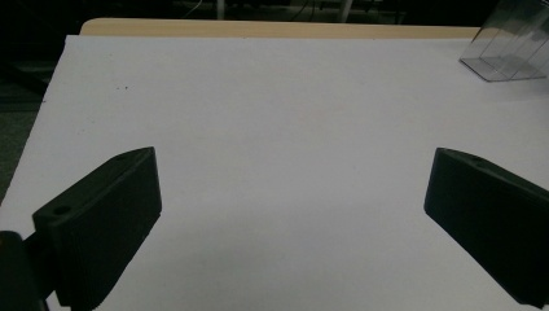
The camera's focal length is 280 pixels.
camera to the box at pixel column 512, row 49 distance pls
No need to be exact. Looks like 39 cm.
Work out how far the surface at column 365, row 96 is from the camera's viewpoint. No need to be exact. The surface at column 365, row 96 sits about 31 cm away.
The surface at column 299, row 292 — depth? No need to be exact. Estimated at 17 cm.
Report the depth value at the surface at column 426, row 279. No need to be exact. The camera is 19 cm from the surface at column 426, row 279.
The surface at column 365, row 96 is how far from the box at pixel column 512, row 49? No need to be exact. Estimated: 26 cm.
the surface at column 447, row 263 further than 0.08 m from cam Yes
